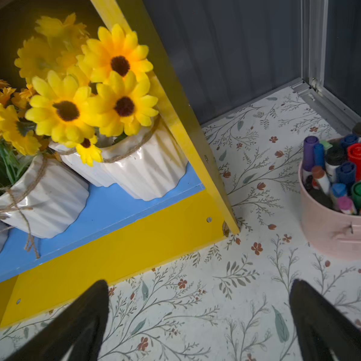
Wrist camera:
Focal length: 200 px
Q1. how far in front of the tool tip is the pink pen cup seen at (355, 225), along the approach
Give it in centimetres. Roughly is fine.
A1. 9 centimetres

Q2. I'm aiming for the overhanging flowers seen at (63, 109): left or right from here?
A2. Left

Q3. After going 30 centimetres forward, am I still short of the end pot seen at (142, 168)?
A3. No

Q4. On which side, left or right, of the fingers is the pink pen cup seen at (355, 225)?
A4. Right

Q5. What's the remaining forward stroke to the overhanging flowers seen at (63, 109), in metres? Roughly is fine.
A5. 0.06 metres

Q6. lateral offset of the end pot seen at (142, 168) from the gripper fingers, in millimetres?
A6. Left by 64 millimetres

